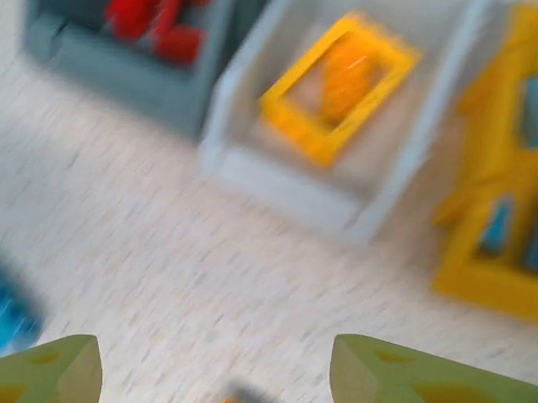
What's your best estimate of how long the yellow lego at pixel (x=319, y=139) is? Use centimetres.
About 10.3 centimetres
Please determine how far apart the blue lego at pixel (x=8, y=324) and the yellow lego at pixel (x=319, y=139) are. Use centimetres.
About 23.1 centimetres
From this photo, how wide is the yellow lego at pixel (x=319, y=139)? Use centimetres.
About 6.4 centimetres
